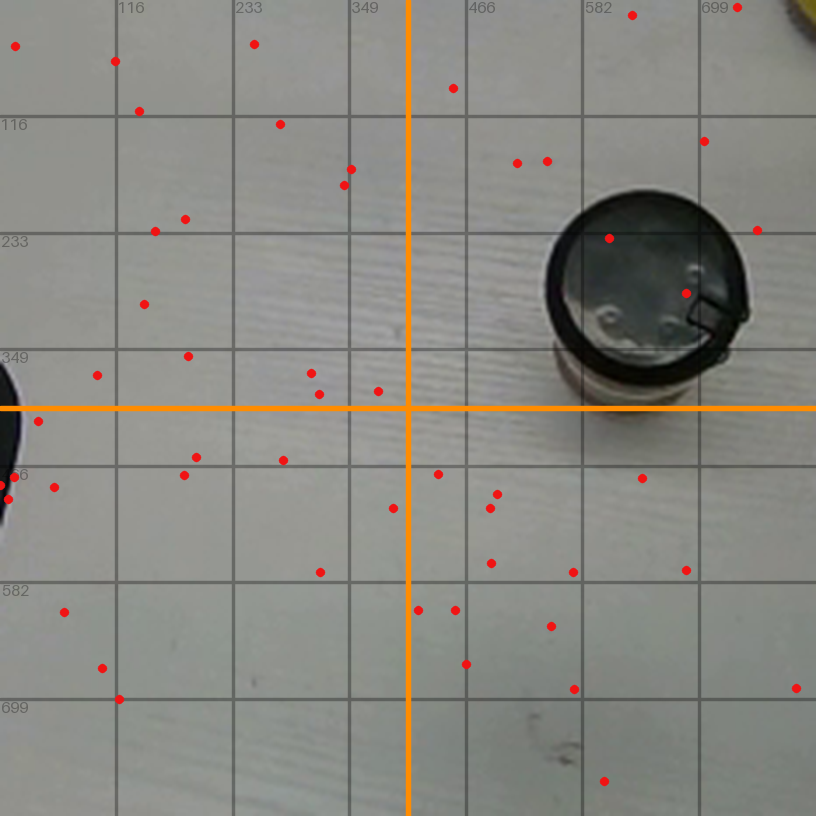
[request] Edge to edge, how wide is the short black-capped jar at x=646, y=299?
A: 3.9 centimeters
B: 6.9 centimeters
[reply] A: 3.9 centimeters
